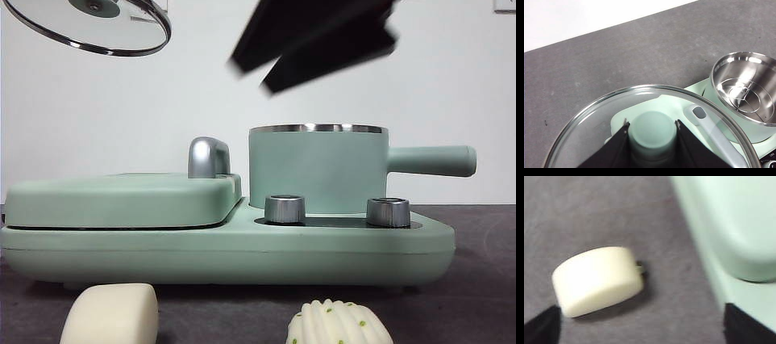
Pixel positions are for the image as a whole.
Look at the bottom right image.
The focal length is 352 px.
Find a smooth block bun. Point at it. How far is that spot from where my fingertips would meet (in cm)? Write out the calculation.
Where the fingertips would meet: pixel (644, 316), depth ≈ 12.3 cm
Smooth block bun: pixel (598, 279), depth ≈ 24.3 cm
Ahead = object depth - fingertip depth = 24.3 - 12.3 = 12.0 cm
Right of the fingertips ≈ -3.0 cm
Down from the fingertips ≈ 0.3 cm
Straight-line distance = √(ahead² + right² + down²) = √(12.0² + (-3.0)² + 0.3²) = 12.4 cm
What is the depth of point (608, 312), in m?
0.268
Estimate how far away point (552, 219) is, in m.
0.303
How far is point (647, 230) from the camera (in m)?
0.299
